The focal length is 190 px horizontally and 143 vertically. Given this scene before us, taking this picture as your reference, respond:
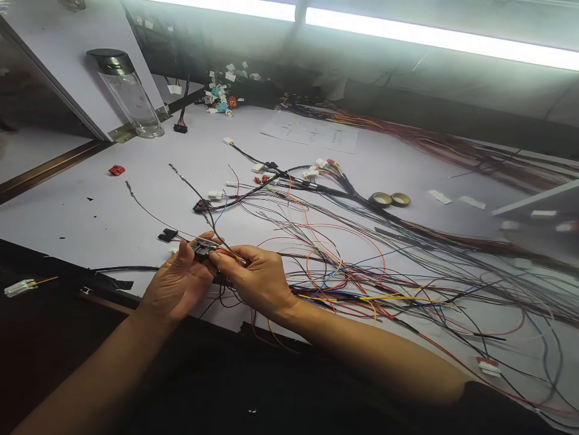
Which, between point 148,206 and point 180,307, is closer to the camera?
point 180,307

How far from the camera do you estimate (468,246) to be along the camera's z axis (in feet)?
1.391

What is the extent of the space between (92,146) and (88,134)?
0.383 ft

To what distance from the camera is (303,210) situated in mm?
408

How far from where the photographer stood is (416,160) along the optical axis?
591mm

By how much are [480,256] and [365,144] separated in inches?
18.43

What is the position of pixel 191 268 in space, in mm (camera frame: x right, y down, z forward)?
(-139, 95, 258)

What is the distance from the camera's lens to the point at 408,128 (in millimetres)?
715

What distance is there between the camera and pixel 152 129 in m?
0.491

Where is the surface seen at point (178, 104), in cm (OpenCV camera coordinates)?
(-37.2, -50.0, 59.6)

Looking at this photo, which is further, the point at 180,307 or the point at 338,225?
the point at 338,225

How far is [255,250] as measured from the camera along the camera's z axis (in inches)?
8.86

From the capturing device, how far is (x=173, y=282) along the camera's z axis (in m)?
0.206

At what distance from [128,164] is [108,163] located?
0.047 m

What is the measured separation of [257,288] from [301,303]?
0.056 m

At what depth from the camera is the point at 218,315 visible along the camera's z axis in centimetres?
26.2

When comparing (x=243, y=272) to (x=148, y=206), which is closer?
(x=243, y=272)

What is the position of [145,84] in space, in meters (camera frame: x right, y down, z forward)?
(-0.406, -0.497, 0.492)

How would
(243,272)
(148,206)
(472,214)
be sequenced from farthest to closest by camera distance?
(472,214), (148,206), (243,272)

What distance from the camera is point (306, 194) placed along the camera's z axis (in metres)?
0.437

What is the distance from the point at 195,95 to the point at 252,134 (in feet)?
1.044

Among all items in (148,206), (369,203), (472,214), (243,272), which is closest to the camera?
(243,272)

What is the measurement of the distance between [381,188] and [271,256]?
0.386 meters
